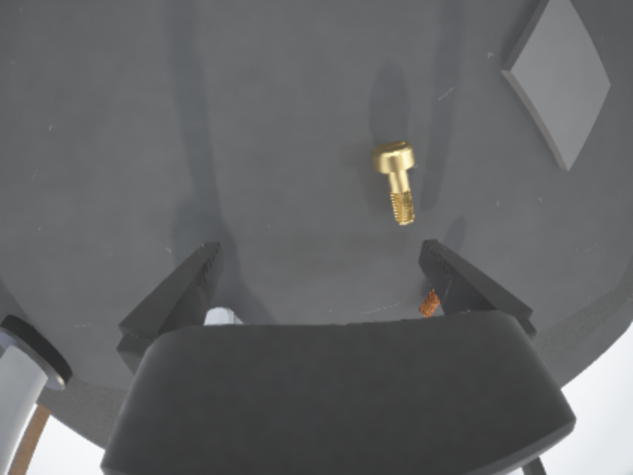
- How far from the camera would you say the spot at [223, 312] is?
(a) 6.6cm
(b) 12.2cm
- b
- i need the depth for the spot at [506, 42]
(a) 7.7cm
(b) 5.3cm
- a
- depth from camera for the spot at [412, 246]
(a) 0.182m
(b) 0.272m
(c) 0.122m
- c
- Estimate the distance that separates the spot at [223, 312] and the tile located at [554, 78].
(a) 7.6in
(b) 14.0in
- a
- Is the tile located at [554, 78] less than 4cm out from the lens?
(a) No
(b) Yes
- a
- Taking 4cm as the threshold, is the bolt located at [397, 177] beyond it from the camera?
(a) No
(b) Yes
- b
